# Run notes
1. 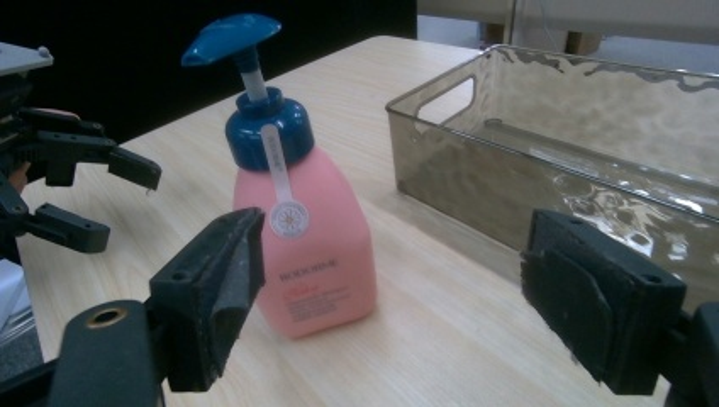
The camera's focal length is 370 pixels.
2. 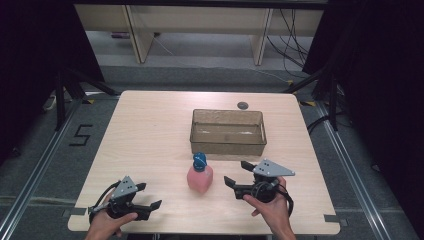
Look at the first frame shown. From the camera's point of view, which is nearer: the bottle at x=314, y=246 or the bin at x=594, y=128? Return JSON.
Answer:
{"estimate": "bottle"}
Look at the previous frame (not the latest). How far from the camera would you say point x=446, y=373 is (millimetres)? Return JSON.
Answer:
{"estimate_mm": 195}
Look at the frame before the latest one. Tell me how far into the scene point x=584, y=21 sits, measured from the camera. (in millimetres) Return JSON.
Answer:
{"estimate_mm": 1470}
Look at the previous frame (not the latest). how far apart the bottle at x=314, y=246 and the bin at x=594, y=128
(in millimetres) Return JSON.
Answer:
{"estimate_mm": 278}
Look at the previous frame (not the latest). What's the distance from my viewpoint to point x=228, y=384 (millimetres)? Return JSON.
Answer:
{"estimate_mm": 206}
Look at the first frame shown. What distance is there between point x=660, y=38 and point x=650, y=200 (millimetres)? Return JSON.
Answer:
{"estimate_mm": 1626}
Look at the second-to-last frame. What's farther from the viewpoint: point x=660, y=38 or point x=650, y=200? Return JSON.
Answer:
{"estimate": "point x=660, y=38"}
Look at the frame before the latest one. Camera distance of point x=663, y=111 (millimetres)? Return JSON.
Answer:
{"estimate_mm": 273}
